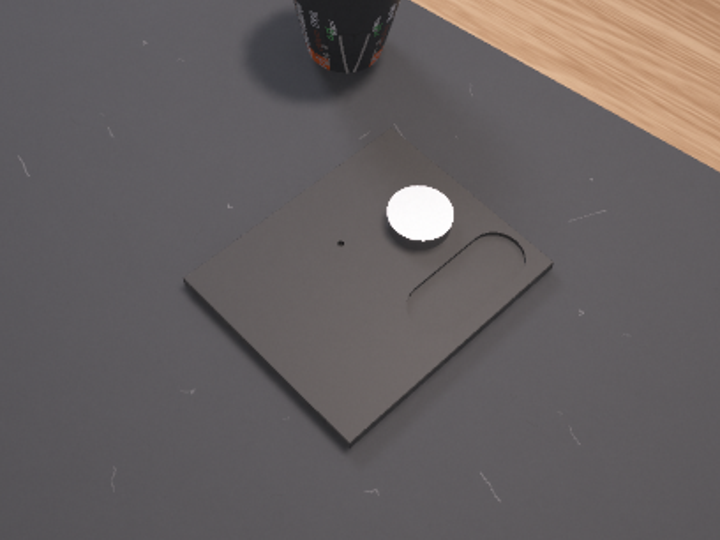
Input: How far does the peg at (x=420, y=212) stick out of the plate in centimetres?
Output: about 1.0 cm
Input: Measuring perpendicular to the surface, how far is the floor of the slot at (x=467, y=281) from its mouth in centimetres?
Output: about 0.3 cm
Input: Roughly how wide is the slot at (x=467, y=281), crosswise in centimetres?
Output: about 3.7 cm
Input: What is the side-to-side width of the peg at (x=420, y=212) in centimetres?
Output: about 4.1 cm
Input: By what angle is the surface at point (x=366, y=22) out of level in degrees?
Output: about 80 degrees
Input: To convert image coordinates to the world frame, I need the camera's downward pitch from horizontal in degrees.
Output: about 58 degrees
